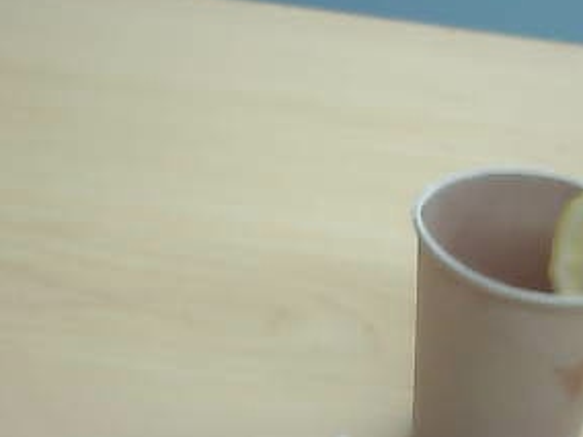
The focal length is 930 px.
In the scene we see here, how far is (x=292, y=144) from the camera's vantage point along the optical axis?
1.696ft

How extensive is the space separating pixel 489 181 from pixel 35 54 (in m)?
0.38

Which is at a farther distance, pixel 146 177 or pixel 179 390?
pixel 146 177

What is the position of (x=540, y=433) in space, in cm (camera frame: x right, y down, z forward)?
(7.6, 6.5, 28.2)

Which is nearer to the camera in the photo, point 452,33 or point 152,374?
point 152,374

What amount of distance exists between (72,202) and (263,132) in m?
0.12

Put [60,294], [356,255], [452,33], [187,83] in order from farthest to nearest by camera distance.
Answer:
1. [452,33]
2. [187,83]
3. [356,255]
4. [60,294]

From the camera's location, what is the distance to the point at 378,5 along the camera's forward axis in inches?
28.01

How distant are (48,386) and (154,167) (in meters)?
0.17

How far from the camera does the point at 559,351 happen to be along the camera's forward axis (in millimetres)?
259

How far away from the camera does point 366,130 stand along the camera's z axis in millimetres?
540

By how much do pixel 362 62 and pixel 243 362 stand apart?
0.32 metres

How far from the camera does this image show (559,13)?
69.3cm

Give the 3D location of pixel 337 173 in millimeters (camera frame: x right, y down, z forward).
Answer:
(24, -24, 493)

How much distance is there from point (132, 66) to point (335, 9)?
0.20 m

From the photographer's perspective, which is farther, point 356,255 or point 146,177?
point 146,177

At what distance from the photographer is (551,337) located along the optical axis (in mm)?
255

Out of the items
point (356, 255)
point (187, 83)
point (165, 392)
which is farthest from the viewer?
point (187, 83)

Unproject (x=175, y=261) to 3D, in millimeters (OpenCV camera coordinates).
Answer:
(-50, 19, 414)

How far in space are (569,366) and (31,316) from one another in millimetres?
213

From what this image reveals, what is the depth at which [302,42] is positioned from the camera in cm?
65.2

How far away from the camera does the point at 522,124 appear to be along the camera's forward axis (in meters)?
0.57

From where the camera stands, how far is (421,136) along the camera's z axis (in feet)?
1.77
